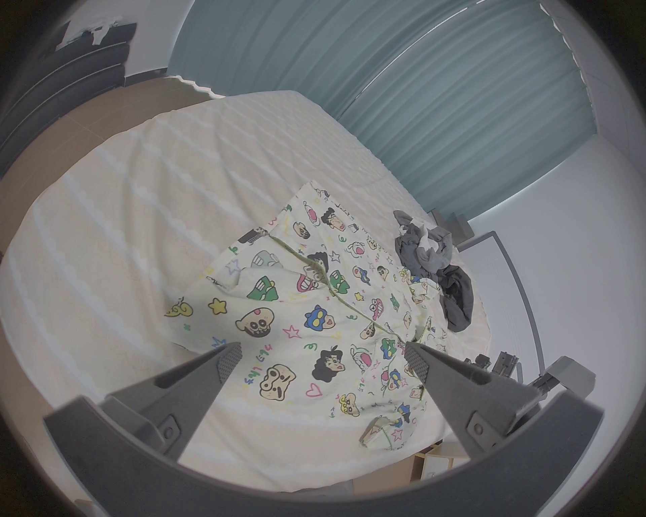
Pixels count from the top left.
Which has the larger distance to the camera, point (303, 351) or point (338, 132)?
point (338, 132)
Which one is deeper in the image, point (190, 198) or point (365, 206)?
point (365, 206)
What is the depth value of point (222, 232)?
about 0.229 m
